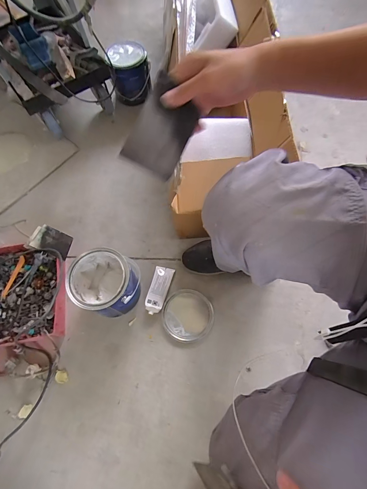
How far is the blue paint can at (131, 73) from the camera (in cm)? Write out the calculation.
Edges: (124, 42), (139, 104)
True size ≈ 25.0 cm
Size in the image = √((139 - 124)² + (104 - 42)²) = 64 px
Focal length ≈ 260 px
Depth = focal length × true size / size in the image = 260 × 25.0 / 64 = 101.6 cm
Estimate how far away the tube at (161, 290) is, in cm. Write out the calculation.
Edges: (165, 267), (150, 314)
True size ≈ 14.0 cm
Size in the image = √((165 - 150)² + (314 - 267)²) = 49 px
Depth = focal length × true size / size in the image = 260 × 14.0 / 49 = 74.3 cm
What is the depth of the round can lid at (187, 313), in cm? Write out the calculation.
Edges: (187, 289), (187, 343)
True size ≈ 14.9 cm
Size in the image = 343 - 289 = 54 px
Depth = focal length × true size / size in the image = 260 × 14.9 / 54 = 71.7 cm
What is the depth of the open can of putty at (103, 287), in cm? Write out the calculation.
Edges: (65, 282), (140, 282)
True size ≈ 19.5 cm
Size in the image = 140 - 65 = 75 px
Depth = focal length × true size / size in the image = 260 × 19.5 / 75 = 67.6 cm
